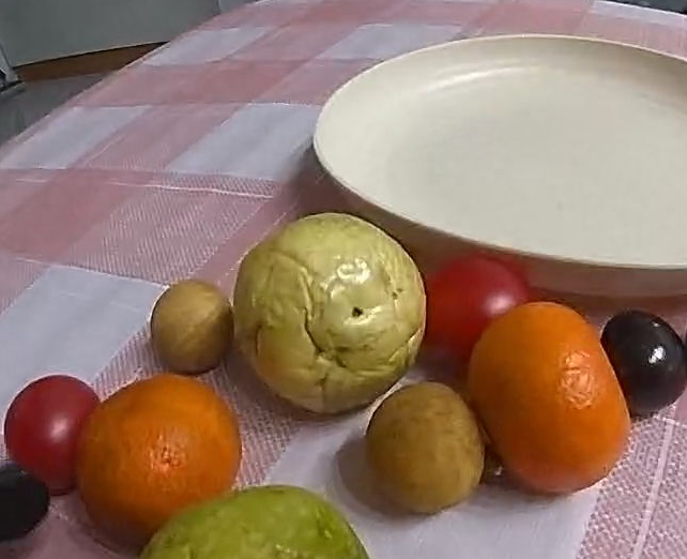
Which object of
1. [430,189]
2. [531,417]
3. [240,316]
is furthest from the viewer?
[430,189]

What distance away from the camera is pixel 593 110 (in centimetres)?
30.4

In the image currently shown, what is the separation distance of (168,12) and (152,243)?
2100mm

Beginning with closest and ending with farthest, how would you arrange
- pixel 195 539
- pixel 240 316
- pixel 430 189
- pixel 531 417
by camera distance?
pixel 195 539 < pixel 531 417 < pixel 240 316 < pixel 430 189

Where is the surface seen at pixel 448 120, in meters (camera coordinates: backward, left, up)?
(-0.306, -0.050, 0.077)

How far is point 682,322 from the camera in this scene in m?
0.19

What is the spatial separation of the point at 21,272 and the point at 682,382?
0.27m

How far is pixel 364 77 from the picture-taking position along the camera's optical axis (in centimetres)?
30.4

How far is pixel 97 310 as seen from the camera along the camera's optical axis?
243 millimetres

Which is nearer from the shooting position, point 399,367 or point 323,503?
point 323,503

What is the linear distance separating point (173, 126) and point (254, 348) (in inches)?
10.04

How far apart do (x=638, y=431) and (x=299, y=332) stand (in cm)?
9.5

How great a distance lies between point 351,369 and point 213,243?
4.97 inches

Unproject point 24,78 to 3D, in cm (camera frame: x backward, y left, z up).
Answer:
(-260.0, 136.5, 97.2)

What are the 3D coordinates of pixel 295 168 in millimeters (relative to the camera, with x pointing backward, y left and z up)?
(-305, 21, 52)

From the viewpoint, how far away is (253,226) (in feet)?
0.89

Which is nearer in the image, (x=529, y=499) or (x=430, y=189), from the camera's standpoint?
(x=529, y=499)

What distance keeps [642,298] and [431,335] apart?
7.3 cm

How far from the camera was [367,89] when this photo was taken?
30.3cm

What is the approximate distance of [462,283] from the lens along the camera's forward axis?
0.582ft

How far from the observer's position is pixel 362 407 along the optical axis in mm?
179

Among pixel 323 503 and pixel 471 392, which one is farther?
pixel 471 392

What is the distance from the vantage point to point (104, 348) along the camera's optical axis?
0.733 feet
